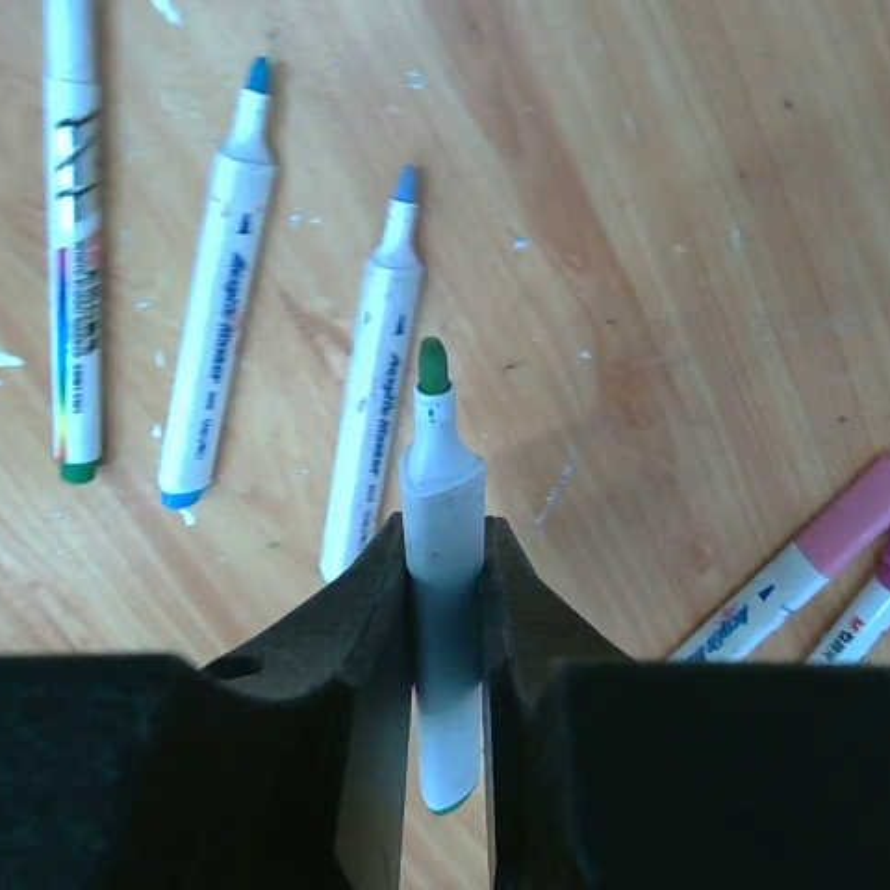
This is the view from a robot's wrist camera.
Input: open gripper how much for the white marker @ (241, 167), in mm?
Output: 12 mm
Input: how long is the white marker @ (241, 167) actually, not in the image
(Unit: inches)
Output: 4.3 in
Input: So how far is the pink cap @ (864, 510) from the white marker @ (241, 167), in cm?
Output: 15.8 cm
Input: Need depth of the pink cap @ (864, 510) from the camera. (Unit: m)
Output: 0.167 m
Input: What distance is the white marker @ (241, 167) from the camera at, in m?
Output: 0.150 m
